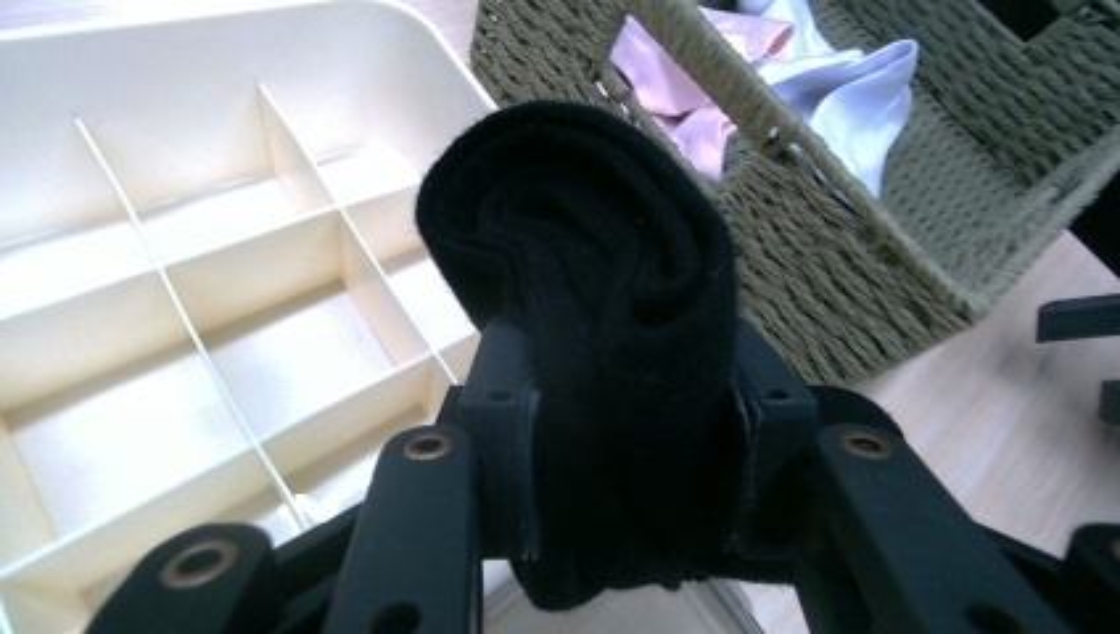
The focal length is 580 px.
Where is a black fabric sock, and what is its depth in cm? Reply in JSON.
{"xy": [574, 231], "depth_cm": 8.9}
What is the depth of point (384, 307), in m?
0.205
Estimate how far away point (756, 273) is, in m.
0.229
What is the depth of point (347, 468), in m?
0.204
